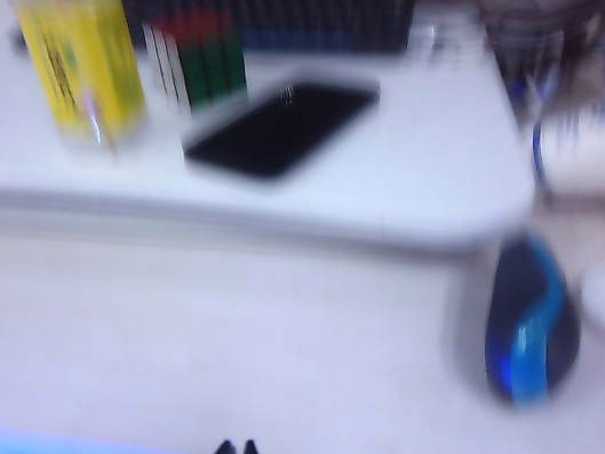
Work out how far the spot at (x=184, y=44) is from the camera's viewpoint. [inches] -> 15.6
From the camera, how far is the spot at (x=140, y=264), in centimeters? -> 36.0
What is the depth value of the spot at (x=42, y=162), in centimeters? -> 36.9
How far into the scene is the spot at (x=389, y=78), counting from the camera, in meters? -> 0.459
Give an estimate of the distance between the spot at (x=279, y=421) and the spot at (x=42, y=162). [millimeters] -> 251
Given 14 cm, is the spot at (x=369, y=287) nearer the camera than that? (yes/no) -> No
